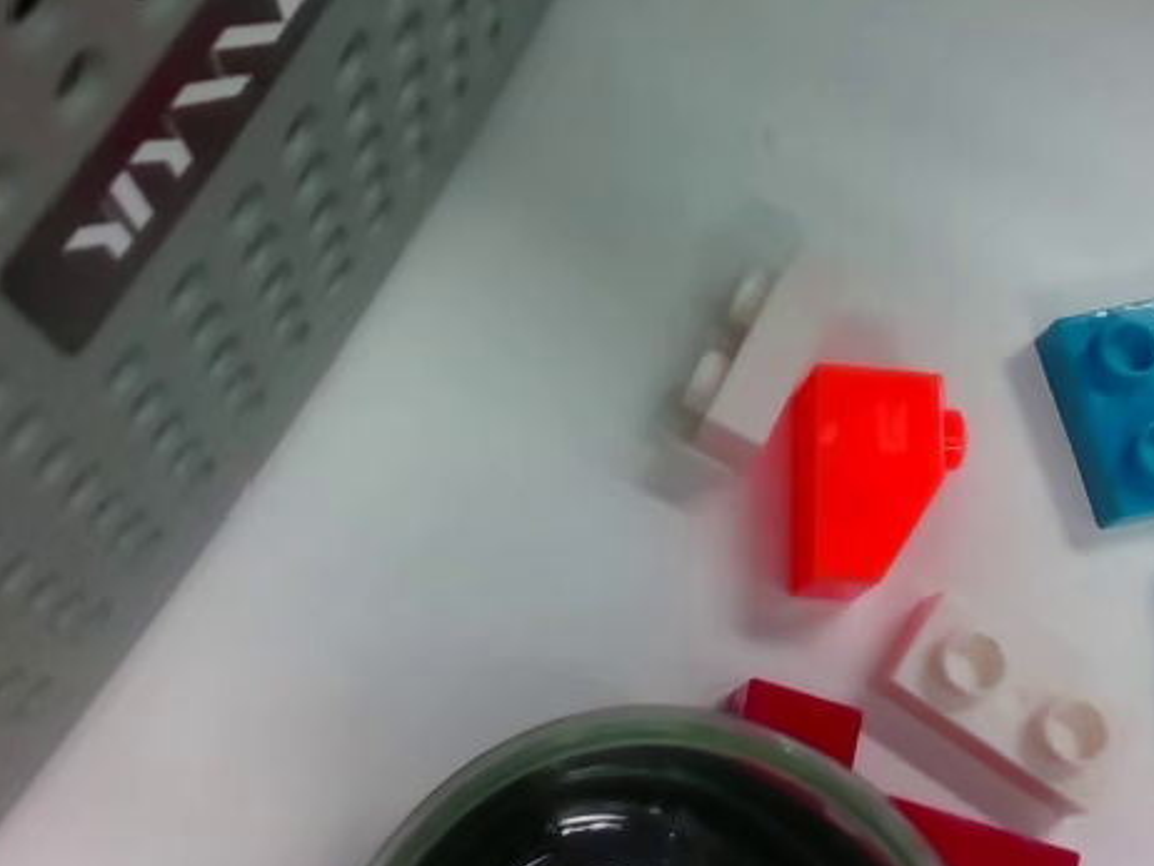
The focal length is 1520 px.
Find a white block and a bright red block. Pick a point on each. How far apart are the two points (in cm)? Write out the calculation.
White block: at (982, 677), depth ≈ 20.8 cm
Bright red block: at (877, 435), depth ≈ 21.5 cm
Offset across the image ≈ 3.5 cm
Depth offset = 21.5 − 20.8 = 0.7 cm
Straight-line distance = √(offset across the image² + depth offset²) = √(3.5² + 0.7²) = 3.6 cm
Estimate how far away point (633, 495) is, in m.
0.22
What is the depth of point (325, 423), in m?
0.22
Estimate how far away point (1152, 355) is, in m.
0.23
